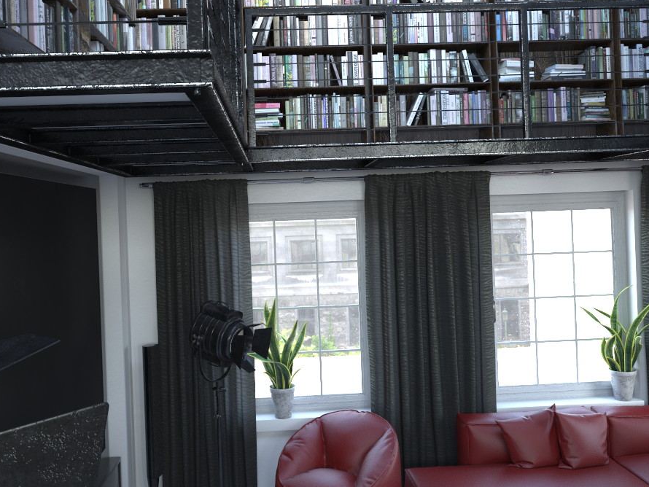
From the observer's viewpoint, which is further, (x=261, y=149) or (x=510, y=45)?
(x=510, y=45)

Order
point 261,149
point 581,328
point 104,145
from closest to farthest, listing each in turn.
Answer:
point 104,145, point 261,149, point 581,328

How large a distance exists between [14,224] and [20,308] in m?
0.40

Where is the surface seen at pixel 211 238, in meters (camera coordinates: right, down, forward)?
(-0.82, -0.04, 4.65)

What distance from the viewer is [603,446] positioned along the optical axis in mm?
4442

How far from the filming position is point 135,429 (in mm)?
4784

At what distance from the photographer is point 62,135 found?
8.94ft

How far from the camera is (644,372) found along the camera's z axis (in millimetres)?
5060

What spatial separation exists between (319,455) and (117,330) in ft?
5.36

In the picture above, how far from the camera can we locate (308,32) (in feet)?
14.8

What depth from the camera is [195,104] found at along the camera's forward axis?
186 cm

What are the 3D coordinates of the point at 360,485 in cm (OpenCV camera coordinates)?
(22, 149, 404)

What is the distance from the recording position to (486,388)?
15.9 ft

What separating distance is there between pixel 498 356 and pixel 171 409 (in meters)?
2.51

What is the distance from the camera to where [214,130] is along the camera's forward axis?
243 cm

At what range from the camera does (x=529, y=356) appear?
5.13 metres

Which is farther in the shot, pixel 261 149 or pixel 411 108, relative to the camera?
pixel 411 108

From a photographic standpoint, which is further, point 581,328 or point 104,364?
point 581,328

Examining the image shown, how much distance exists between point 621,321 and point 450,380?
149cm

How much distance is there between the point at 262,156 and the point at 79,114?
5.64ft

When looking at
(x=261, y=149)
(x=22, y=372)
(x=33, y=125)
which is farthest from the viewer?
(x=261, y=149)

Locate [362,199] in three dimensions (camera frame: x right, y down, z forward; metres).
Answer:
(0.28, -0.33, 4.86)

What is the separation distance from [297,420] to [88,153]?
8.41 feet
